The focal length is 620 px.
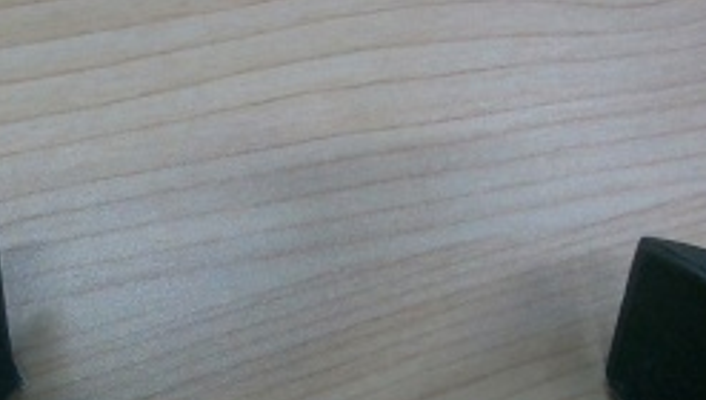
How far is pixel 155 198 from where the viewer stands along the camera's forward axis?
10.8cm

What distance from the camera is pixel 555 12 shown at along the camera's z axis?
14.0cm

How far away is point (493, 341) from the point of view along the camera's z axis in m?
0.10

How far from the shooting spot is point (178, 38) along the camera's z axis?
4.90 inches

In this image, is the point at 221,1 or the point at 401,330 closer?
the point at 401,330

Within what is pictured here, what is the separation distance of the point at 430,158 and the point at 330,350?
41 mm

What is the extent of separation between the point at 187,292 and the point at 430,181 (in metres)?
0.05

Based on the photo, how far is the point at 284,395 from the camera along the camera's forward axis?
3.76 inches

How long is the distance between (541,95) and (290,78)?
0.161 ft

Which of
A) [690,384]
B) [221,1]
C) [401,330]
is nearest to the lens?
[690,384]

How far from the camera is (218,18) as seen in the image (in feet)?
0.42

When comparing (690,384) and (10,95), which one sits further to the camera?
(10,95)

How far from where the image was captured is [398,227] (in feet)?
0.37

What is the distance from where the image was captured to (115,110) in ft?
0.38

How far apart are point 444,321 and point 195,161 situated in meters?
0.05

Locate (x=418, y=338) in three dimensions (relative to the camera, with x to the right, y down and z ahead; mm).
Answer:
(10, 23, 103)

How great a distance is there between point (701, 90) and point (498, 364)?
0.07 m

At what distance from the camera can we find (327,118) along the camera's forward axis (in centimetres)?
12.0

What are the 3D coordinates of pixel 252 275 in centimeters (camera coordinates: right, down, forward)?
(-1.7, 1.3, 10.4)

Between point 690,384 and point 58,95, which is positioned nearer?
point 690,384

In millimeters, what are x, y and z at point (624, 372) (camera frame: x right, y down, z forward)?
(39, 25, 95)

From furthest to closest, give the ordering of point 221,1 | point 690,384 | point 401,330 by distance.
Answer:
point 221,1 > point 401,330 > point 690,384

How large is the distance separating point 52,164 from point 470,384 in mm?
82
